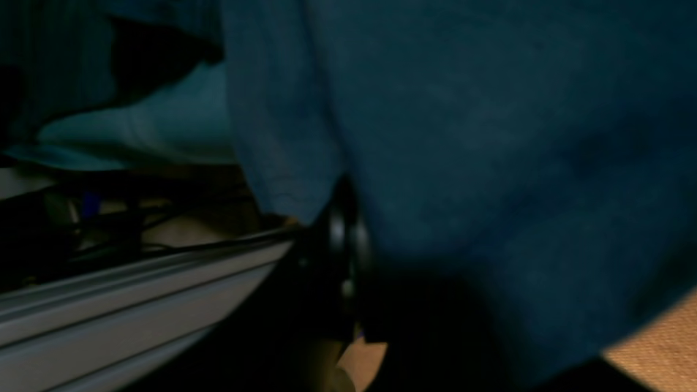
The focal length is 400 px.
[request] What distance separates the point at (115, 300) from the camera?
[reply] roughly 237 mm
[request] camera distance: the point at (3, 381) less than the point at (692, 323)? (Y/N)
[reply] Y
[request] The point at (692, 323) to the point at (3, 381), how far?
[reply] roughly 868 mm
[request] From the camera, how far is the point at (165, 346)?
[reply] roughly 252 mm
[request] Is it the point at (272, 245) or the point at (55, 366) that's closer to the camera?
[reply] the point at (55, 366)
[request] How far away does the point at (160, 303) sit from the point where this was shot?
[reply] roughly 252 mm
